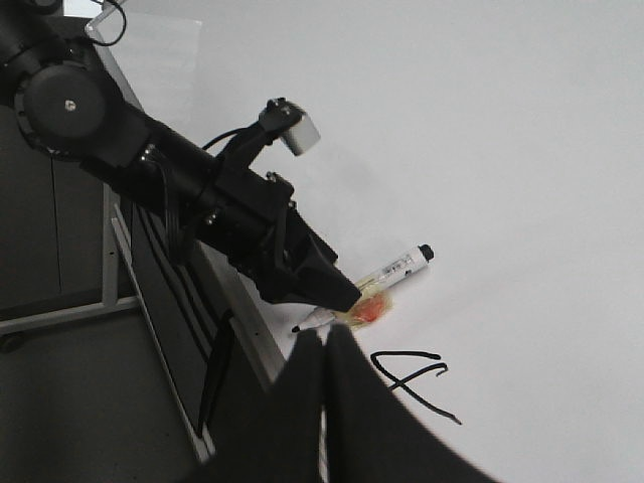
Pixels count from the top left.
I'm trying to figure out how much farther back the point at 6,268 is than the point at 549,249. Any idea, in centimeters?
84.0 centimetres
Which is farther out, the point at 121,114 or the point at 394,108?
The point at 394,108
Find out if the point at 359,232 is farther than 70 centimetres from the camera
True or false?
False
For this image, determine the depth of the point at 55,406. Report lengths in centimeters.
127.7 centimetres
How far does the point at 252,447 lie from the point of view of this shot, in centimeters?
6.8 centimetres
